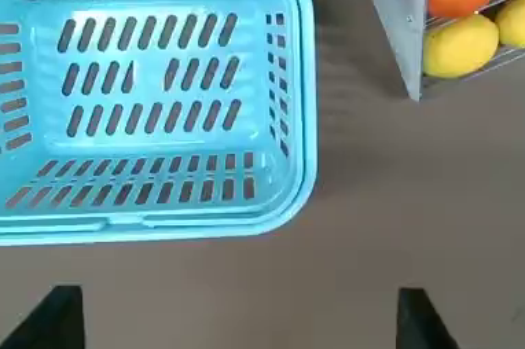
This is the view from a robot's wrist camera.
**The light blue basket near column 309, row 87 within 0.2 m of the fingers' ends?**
No

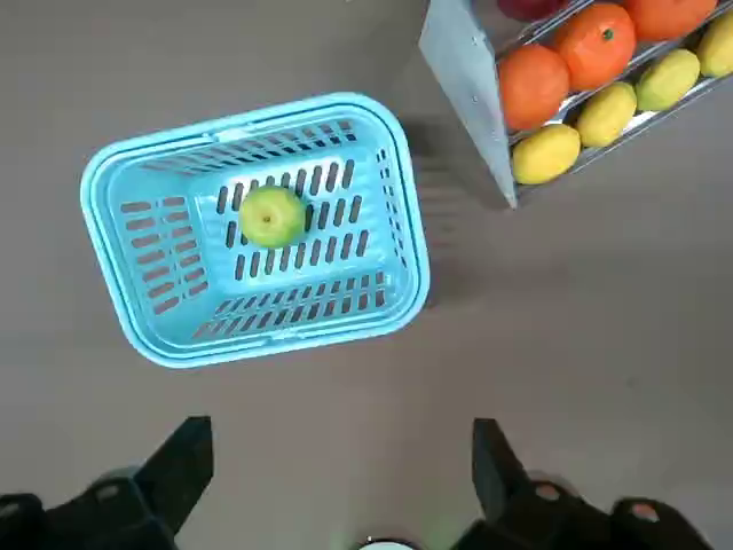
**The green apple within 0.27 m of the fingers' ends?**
No

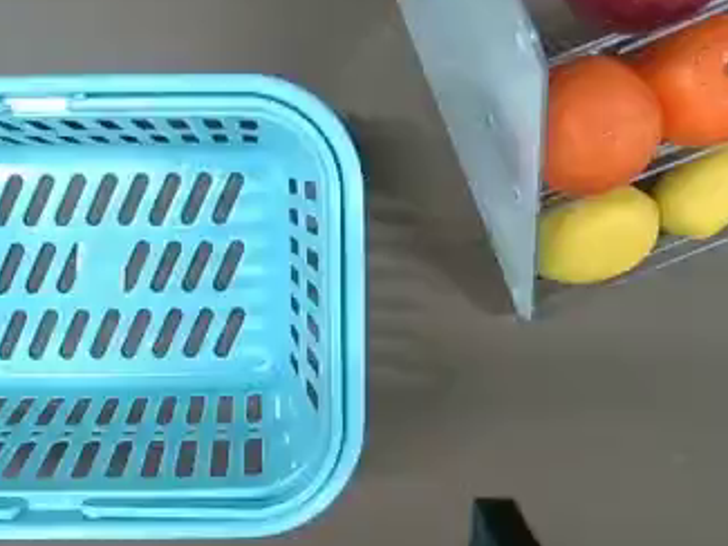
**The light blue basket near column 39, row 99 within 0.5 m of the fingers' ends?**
Yes

